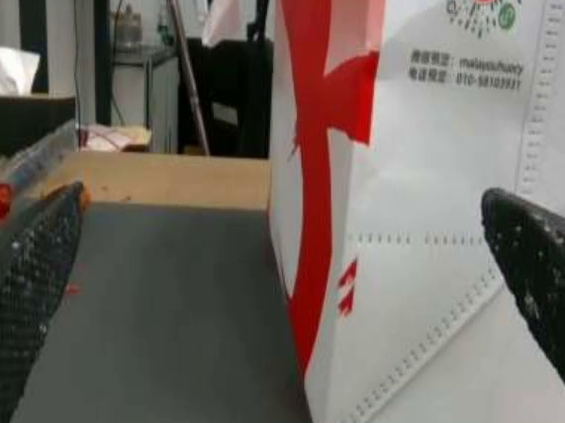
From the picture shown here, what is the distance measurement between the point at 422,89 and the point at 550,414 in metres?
0.151

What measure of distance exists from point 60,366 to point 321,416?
18.0 centimetres

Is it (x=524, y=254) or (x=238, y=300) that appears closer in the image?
(x=524, y=254)

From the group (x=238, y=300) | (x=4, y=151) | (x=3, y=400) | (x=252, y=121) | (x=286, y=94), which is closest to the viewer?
(x=3, y=400)

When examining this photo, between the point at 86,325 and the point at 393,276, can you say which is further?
the point at 86,325

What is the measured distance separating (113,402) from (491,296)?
0.727ft

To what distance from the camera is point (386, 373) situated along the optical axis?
9.96 inches

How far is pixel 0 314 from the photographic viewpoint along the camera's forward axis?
3.08 inches

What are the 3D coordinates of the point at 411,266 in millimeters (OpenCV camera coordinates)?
(62, 20, 243)

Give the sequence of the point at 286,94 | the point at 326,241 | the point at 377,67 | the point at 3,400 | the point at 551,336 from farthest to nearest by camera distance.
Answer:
the point at 286,94 > the point at 326,241 > the point at 377,67 > the point at 551,336 > the point at 3,400

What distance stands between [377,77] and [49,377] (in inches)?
9.84

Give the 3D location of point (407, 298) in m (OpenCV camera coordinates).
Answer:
(0.061, 0.032, 0.246)

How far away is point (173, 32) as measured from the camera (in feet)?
8.746

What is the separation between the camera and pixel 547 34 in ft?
0.757

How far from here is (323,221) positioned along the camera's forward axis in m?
0.267

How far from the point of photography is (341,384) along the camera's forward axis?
0.251 meters

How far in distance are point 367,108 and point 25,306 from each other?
0.169 m

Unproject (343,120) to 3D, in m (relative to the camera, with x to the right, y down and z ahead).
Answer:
(0.030, -0.034, 0.238)

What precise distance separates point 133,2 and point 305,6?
2.651m

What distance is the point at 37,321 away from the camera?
0.092 meters

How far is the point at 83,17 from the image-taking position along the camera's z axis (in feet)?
4.312

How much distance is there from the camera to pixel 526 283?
10.9cm

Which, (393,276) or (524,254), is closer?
(524,254)
